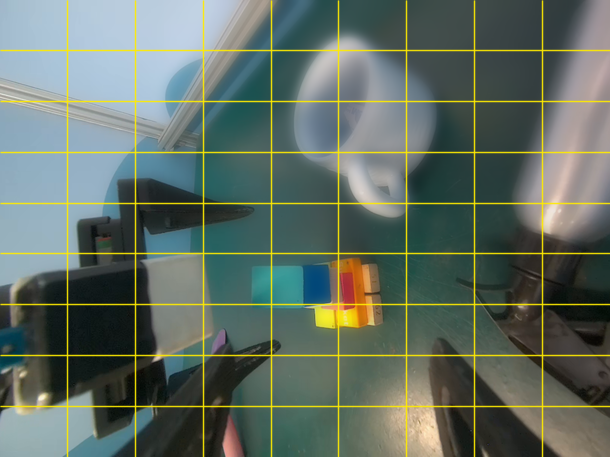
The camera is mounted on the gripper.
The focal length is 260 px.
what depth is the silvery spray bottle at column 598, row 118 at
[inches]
4.1 in

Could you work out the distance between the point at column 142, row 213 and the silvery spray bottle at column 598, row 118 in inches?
10.6 in

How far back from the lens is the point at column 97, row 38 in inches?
18.5 in

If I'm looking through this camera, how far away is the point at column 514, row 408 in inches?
6.4 in

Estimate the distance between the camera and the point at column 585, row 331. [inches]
4.9 in

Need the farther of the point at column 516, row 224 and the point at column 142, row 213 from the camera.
the point at column 142, row 213

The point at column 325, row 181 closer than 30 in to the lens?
yes

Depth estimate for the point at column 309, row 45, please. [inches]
14.3 in

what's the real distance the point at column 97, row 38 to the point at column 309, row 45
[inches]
15.8 in

